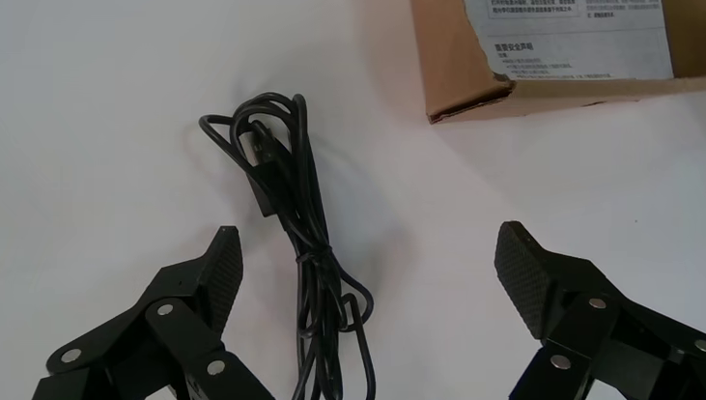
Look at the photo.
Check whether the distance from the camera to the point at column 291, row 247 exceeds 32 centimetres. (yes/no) no
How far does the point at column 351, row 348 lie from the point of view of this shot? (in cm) About 18.6 centimetres from the camera.
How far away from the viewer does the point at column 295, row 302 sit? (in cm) Maybe 17.9 centimetres.
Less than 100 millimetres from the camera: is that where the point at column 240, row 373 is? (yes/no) yes
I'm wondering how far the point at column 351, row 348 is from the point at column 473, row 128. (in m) 0.121 metres or so.
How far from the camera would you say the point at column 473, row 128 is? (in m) Somewhere near 0.211 metres.
